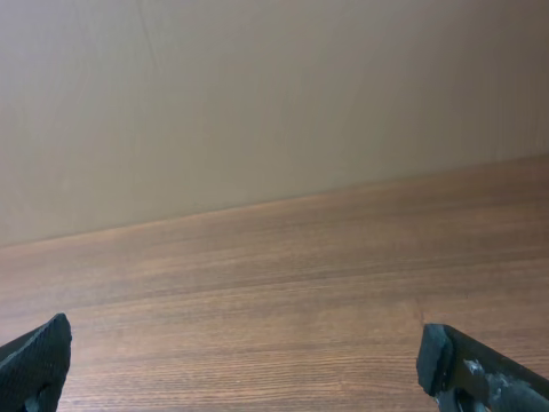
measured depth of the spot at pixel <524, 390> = 0.066 m.
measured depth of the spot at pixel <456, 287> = 0.366 m.
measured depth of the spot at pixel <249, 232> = 0.550 m.
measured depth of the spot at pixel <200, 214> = 0.650 m.
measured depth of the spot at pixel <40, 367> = 0.079 m.
